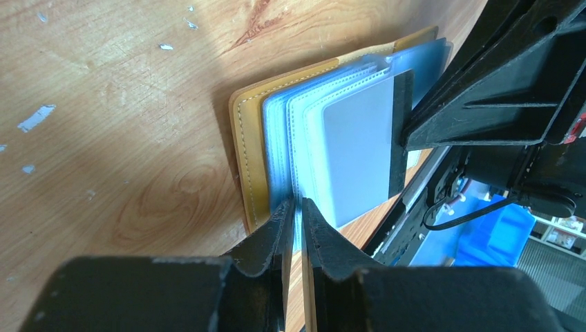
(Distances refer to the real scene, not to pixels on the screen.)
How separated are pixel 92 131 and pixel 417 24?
0.659 ft

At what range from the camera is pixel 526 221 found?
674 mm

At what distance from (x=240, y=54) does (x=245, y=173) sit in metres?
0.05

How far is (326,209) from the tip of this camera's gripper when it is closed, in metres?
0.02

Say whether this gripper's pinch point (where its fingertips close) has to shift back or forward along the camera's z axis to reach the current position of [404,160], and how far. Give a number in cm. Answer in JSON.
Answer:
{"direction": "forward", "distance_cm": 3.5}

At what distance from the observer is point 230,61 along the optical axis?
0.11 meters

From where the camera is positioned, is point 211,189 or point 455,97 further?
point 455,97

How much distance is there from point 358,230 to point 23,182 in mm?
210

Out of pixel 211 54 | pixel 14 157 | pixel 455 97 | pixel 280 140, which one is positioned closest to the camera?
pixel 14 157

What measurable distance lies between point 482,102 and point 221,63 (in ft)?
0.44

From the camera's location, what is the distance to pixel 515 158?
0.35 metres

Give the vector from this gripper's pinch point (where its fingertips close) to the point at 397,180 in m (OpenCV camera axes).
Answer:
(0.064, -0.010, 0.040)

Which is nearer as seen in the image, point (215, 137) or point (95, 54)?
point (95, 54)

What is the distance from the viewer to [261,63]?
0.384 feet

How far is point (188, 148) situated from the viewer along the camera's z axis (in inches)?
4.17

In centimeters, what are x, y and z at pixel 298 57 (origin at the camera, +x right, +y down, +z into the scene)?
(0.0, -4.9, 13.1)

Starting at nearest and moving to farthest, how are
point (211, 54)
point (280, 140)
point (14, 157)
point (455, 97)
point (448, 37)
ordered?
point (14, 157)
point (211, 54)
point (280, 140)
point (455, 97)
point (448, 37)

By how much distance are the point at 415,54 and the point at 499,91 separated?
49mm

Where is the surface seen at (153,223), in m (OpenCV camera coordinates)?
(-0.052, 0.019, 0.105)

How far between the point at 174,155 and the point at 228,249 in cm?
5.5

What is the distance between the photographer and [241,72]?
0.11 metres

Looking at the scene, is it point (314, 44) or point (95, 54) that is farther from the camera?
point (314, 44)

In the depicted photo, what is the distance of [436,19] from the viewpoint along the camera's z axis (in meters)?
0.22

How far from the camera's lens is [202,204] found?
0.389 ft

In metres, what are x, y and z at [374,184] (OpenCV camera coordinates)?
(0.045, 0.009, 0.177)

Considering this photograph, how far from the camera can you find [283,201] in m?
0.13

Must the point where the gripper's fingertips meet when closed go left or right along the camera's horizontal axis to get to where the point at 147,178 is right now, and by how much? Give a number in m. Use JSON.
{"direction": "left", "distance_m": 0.049}
